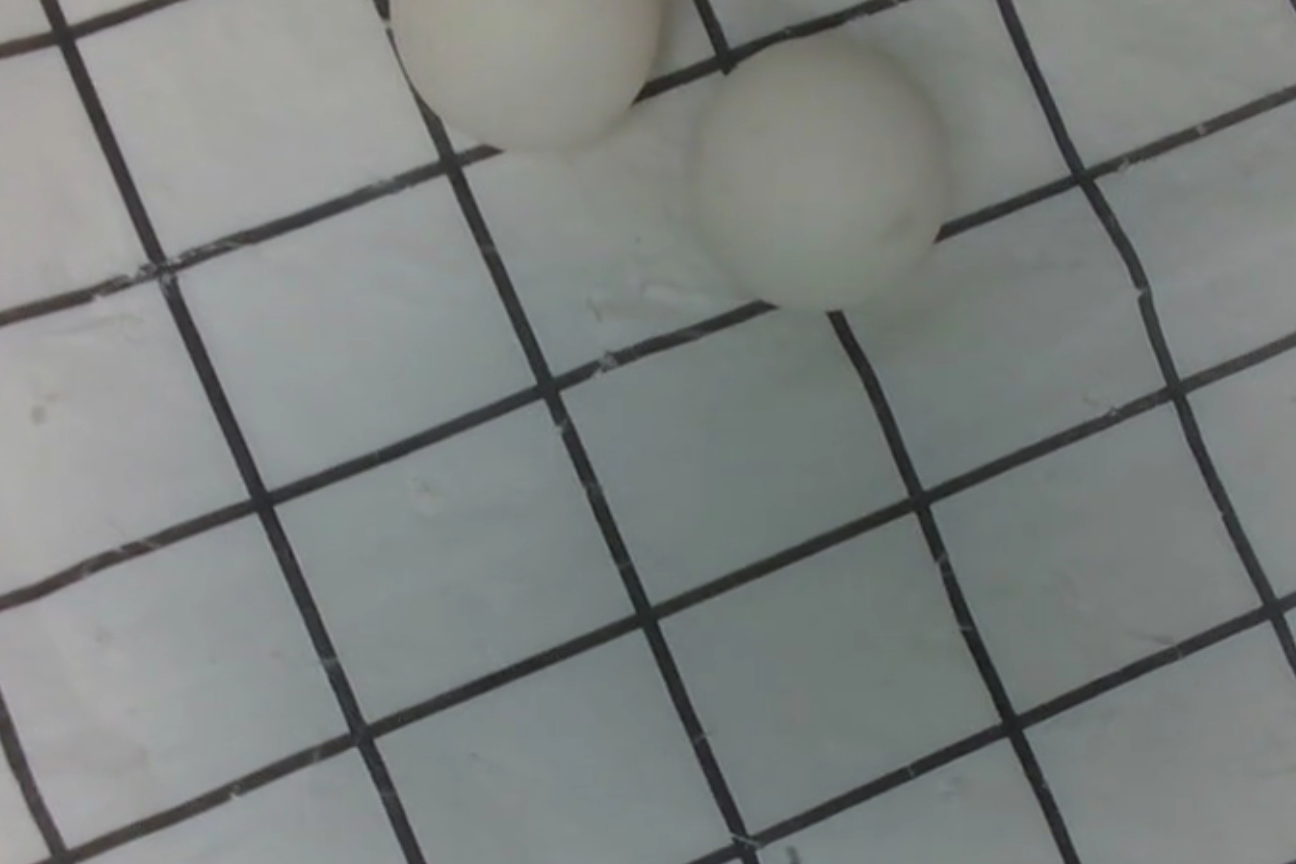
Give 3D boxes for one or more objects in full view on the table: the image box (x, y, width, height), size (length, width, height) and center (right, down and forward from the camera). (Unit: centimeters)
white ping pong ball: [689, 37, 266, 273], [3.7, 3.4, 3.2], [2.4, -3.6, 26.6] cm

